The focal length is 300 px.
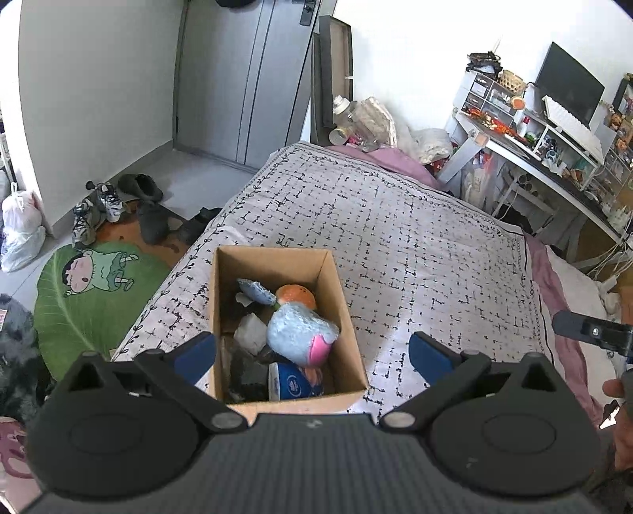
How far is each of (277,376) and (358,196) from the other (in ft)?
1.635

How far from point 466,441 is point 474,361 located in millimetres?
42

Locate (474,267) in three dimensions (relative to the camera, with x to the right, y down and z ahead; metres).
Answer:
(0.364, 0.007, 0.600)

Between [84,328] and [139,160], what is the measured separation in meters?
0.967

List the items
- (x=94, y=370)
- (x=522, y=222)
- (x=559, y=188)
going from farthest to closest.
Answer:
(x=522, y=222)
(x=559, y=188)
(x=94, y=370)

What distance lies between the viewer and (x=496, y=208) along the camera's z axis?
3.621 feet

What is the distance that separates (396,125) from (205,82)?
40.10 inches

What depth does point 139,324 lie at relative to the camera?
35.4 centimetres

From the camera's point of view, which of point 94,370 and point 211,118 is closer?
point 94,370

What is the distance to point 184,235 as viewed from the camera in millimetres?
1070

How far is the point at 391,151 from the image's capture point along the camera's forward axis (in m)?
0.906

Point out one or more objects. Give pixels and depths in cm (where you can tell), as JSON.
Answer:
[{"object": "bedspread", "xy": [415, 245], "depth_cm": 61.7}, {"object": "orange plush", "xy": [297, 297]}, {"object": "brown cardboard box", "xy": [222, 301]}, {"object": "green cartoon rug", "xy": [95, 285], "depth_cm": 84.8}, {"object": "cluttered desk", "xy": [554, 150], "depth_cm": 89.5}]

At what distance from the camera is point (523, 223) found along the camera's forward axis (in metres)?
1.180

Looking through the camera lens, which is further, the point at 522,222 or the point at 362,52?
the point at 522,222

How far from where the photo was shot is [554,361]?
0.461 meters

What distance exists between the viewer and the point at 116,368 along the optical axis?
0.076m

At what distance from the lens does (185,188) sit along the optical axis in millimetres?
1341

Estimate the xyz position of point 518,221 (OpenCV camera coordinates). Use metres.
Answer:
(0.996, -0.206, 1.176)
